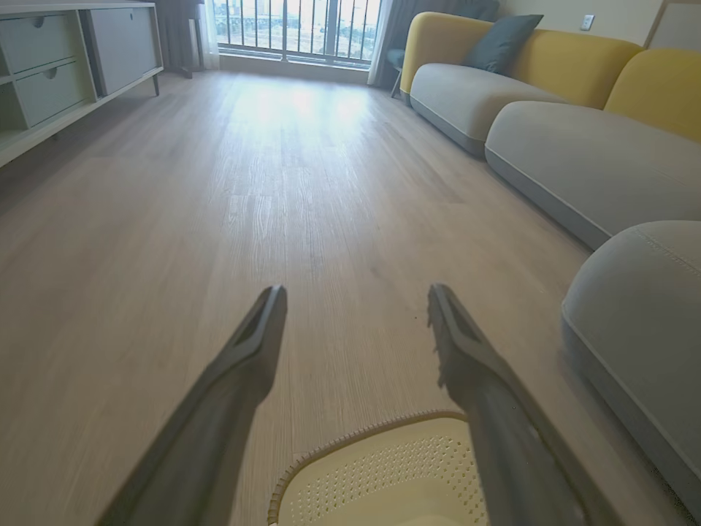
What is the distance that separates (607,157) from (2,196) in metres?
1.900

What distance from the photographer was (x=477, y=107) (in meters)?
1.755

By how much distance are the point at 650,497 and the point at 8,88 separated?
1.754 m

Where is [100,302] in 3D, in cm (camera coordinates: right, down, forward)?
(-54.8, 8.6, 80.1)

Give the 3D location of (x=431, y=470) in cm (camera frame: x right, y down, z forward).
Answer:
(11.4, 29.6, 50.8)

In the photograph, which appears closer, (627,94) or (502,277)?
(502,277)

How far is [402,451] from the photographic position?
0.479 m

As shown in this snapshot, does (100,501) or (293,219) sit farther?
(293,219)

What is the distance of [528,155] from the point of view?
1.411 meters

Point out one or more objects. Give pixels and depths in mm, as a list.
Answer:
- grey seat (691,351): 477 mm

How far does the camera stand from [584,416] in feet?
2.181

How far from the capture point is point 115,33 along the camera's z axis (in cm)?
152.5

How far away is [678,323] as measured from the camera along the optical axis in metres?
0.496

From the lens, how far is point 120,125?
174.2 centimetres

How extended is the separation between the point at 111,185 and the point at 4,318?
63.5 centimetres

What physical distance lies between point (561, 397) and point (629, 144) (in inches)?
34.44

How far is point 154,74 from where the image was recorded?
204.6cm

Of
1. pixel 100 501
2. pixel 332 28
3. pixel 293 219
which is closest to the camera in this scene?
pixel 100 501
